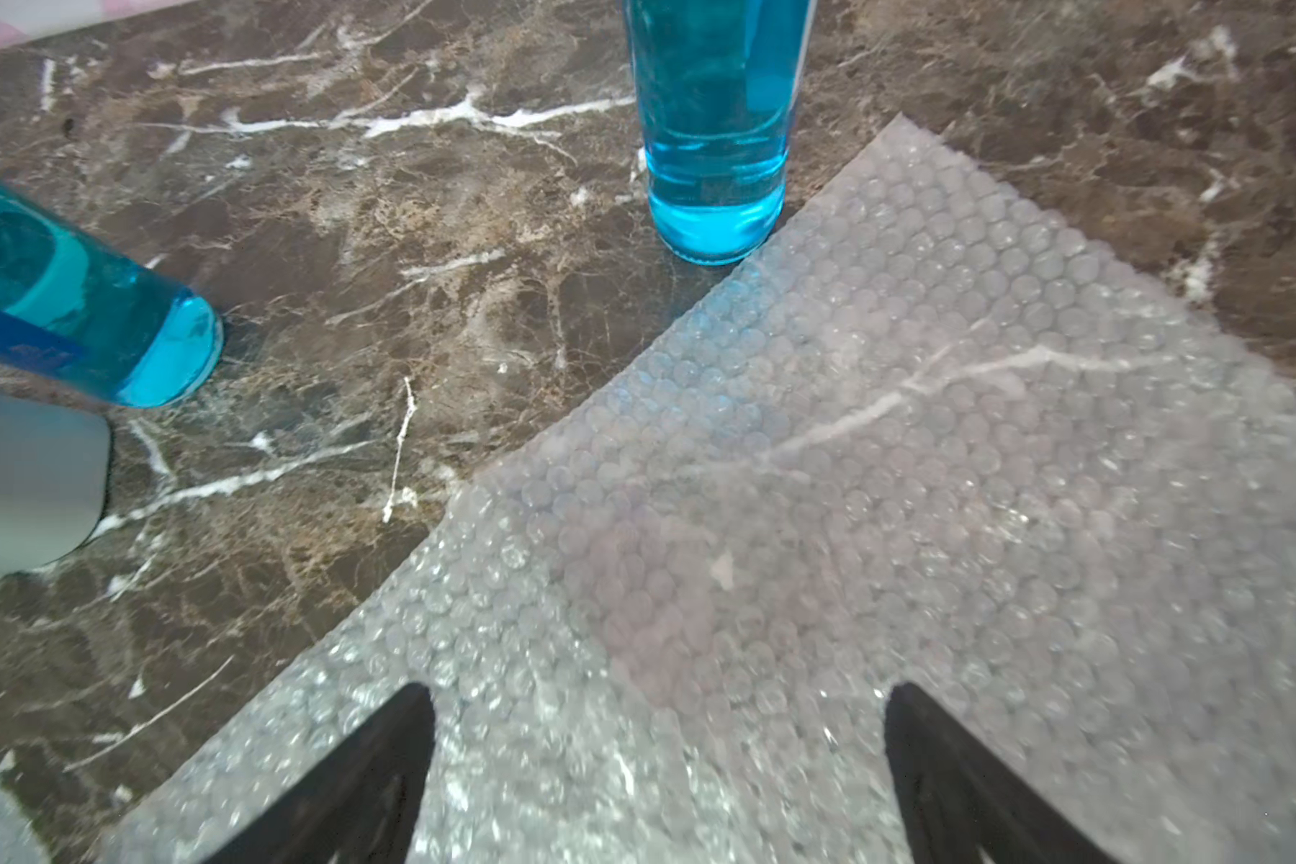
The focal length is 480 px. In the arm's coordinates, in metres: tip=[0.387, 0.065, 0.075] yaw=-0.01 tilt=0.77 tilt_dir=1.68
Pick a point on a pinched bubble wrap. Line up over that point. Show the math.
Pinched bubble wrap: at (940, 466)
Going straight down, the gripper lands at: (679, 662)
Gap right in the picture: about 0.092 m
Gap up in the picture: about 0.063 m
Picture right, in the arm's axes = (cos(yaw), sin(yaw)) = (cos(-0.01), sin(-0.01)) = (1.000, -0.010)
Picture up, in the arm's axes = (-sin(yaw), cos(yaw)) = (0.010, 1.000)
Move = gap right * picture right + gap up * picture up = 0.092 * (1.000, -0.010) + 0.063 * (0.010, 1.000) = (0.093, 0.062) m
New position = tip + move = (0.387, 0.065) + (0.093, 0.062) = (0.480, 0.127) m
Length of the move = sqrt(0.093^2 + 0.062^2) = 0.112 m
Lined up already (within 0.02 m)? 0.112 >= 0.02, so no
